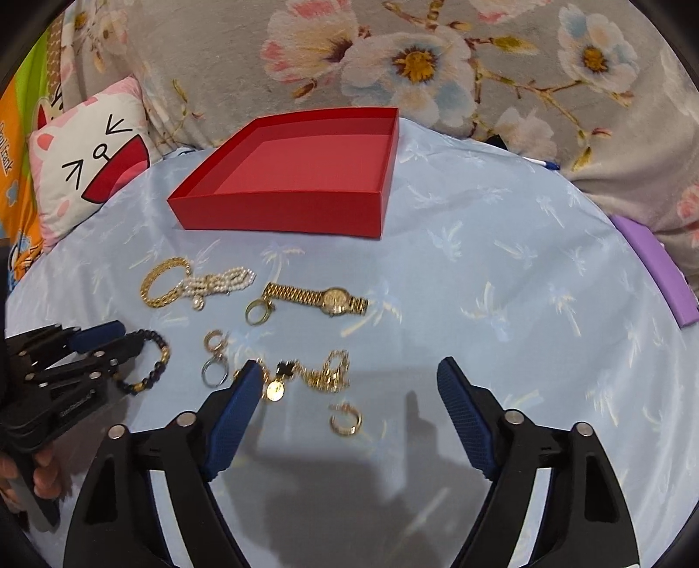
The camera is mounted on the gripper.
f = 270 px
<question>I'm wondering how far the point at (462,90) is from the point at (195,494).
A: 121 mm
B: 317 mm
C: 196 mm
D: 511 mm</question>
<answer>D</answer>
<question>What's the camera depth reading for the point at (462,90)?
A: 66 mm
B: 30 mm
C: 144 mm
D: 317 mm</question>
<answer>D</answer>
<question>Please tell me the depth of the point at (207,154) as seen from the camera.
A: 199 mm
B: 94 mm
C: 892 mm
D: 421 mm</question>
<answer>D</answer>
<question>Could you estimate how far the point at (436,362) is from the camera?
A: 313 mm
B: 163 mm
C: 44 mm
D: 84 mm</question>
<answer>B</answer>
